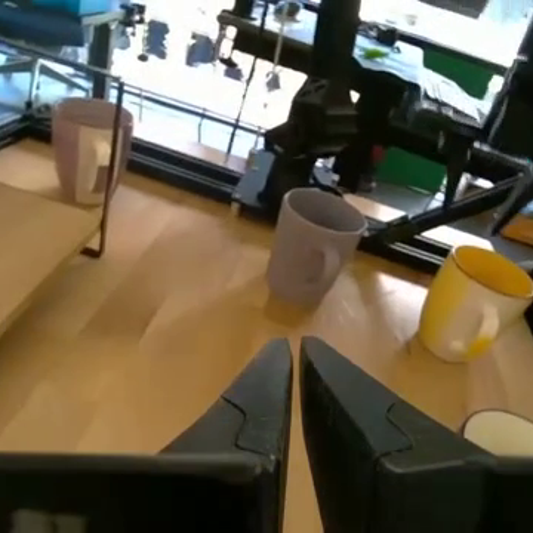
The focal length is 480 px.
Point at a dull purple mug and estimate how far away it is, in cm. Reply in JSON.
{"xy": [299, 249], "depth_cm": 46.9}
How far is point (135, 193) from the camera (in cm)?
61.7
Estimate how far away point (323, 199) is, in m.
0.521
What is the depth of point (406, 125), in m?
1.003
